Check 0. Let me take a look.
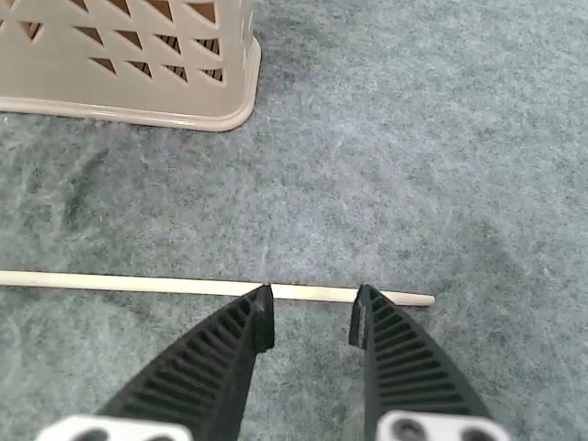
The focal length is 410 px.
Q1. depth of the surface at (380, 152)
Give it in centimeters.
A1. Around 20.8 centimeters

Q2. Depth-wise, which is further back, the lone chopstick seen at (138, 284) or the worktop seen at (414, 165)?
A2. The worktop

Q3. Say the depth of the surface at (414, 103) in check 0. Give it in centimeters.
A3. Around 22.3 centimeters

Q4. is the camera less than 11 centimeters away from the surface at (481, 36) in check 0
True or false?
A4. False

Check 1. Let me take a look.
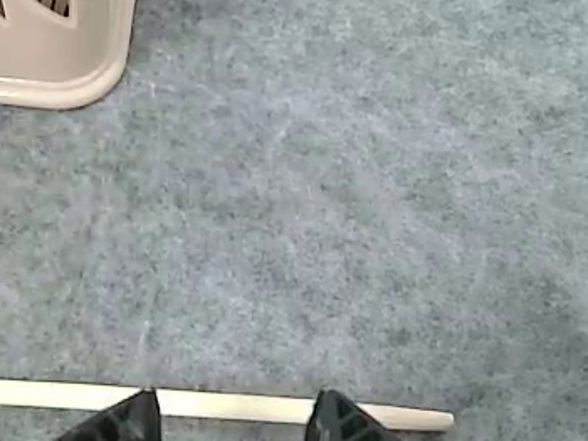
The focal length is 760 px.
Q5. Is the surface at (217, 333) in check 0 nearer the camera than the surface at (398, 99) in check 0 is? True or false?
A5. True

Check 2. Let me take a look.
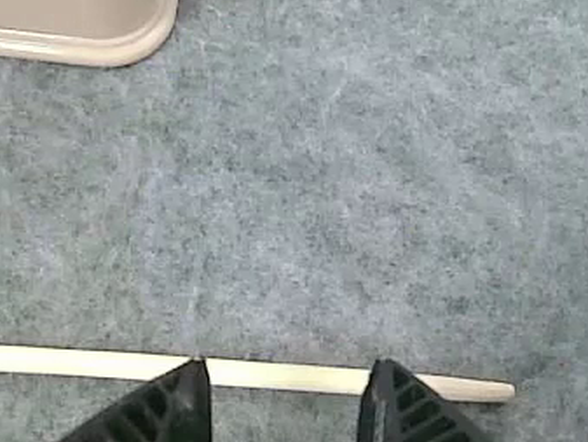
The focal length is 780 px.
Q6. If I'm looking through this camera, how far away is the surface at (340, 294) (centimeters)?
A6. Around 18.6 centimeters

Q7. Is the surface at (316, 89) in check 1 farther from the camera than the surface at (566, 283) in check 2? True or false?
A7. True

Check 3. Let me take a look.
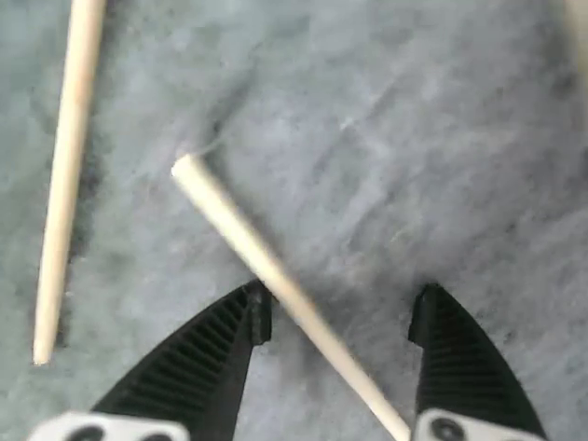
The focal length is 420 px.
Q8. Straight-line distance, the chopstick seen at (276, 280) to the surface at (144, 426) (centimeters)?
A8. Around 5.0 centimeters

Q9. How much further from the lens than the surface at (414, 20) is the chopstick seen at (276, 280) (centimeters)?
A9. Around 2.0 centimeters

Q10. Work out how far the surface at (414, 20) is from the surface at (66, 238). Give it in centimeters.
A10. Around 10.0 centimeters

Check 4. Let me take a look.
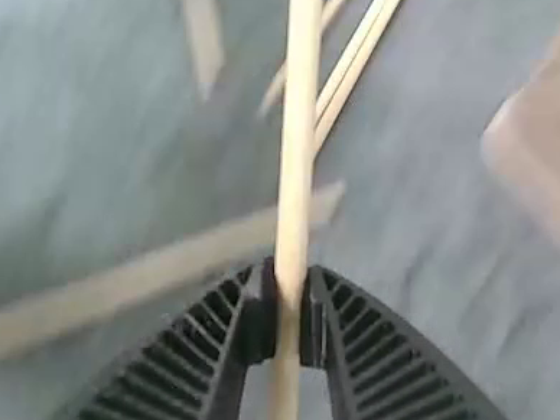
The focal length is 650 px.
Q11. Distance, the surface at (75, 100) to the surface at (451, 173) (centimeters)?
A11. Around 16.6 centimeters

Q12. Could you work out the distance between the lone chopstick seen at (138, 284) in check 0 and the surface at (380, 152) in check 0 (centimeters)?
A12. Around 12.8 centimeters

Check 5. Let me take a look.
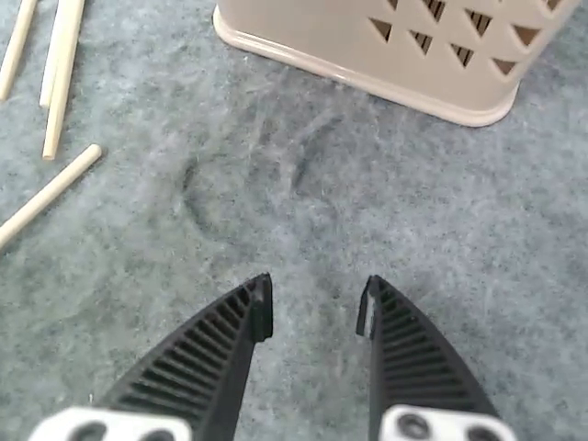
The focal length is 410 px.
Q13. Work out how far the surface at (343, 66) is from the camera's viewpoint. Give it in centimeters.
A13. Around 18.5 centimeters

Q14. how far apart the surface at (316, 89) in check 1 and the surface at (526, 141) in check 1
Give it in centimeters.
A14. Around 6.0 centimeters

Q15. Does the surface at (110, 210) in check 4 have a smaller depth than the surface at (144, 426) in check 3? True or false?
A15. False

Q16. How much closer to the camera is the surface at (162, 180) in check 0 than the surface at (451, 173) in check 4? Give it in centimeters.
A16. 8.9 centimeters

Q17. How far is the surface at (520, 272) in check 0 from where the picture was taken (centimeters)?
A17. Around 18.5 centimeters

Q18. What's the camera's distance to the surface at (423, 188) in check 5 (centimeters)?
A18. Around 17.3 centimeters

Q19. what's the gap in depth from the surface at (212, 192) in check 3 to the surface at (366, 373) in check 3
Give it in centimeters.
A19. Around 2.3 centimeters

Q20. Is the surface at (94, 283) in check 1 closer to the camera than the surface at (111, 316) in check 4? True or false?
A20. True

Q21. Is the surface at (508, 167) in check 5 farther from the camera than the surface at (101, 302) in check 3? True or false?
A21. True

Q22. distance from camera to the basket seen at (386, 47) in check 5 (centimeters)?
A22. Around 16.5 centimeters

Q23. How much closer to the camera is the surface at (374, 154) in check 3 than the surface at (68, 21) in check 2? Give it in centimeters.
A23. 9.2 centimeters

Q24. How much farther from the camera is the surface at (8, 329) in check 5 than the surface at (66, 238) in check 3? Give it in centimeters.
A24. 4.5 centimeters

